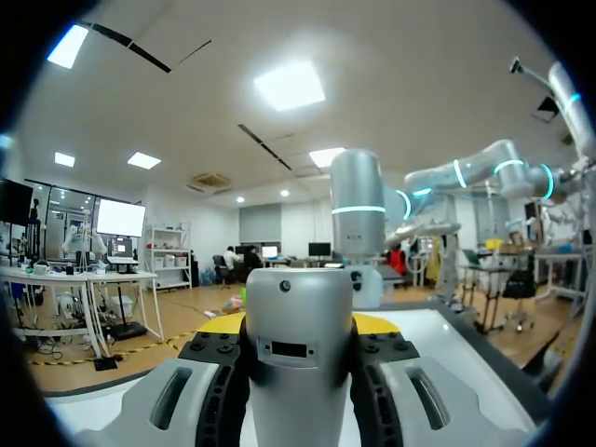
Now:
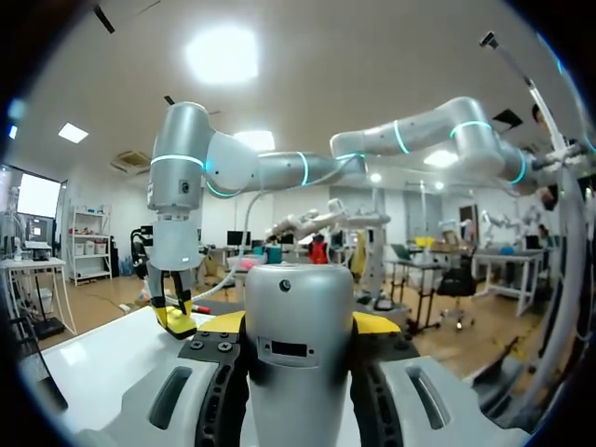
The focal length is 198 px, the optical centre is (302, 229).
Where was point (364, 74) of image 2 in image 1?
[419, 87]
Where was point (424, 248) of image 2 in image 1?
[493, 250]
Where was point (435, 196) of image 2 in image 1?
[500, 198]
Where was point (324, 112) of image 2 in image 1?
[390, 126]
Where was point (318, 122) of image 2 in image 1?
[386, 136]
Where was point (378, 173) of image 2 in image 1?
hidden
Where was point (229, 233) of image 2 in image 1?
[310, 244]
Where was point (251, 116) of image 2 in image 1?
[324, 136]
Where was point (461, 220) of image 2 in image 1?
[526, 218]
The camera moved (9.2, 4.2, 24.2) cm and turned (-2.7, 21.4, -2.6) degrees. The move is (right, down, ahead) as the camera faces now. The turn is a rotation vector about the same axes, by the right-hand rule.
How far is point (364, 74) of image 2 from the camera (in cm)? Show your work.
In image 1: (419, 87)
Lens distortion: too large to triangulate
Estimated depth ≈ 153.8 cm
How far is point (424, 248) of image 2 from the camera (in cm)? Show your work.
In image 1: (493, 250)
Lens distortion: too large to triangulate
Estimated depth ≈ 388.9 cm
